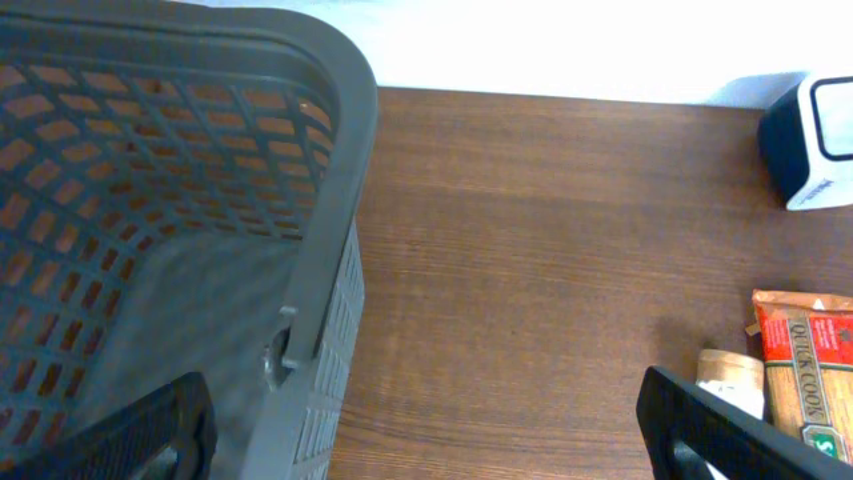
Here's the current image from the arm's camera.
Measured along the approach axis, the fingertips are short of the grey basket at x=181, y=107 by 214 millimeters.
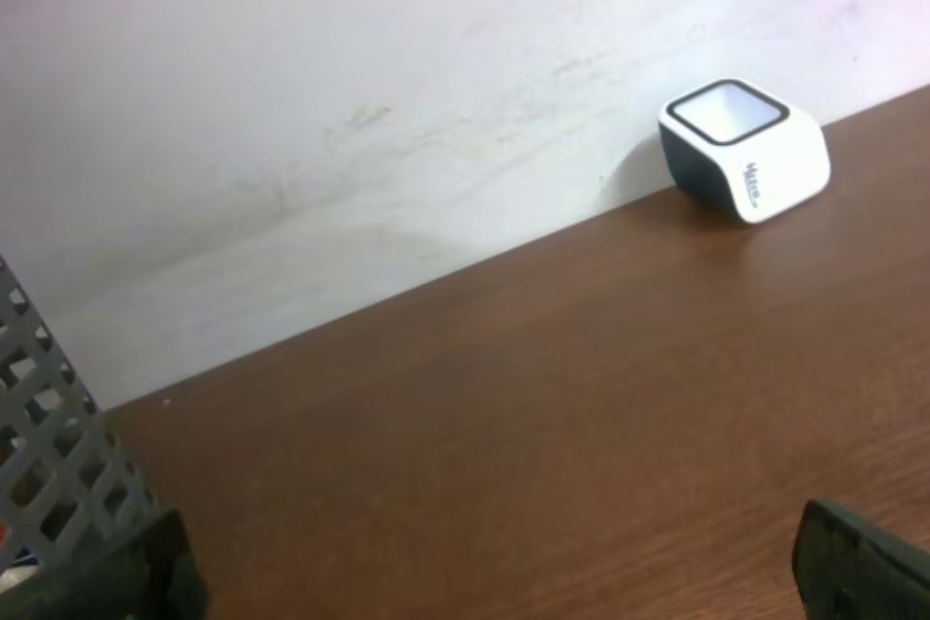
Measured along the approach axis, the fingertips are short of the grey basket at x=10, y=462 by 151 millimeters.
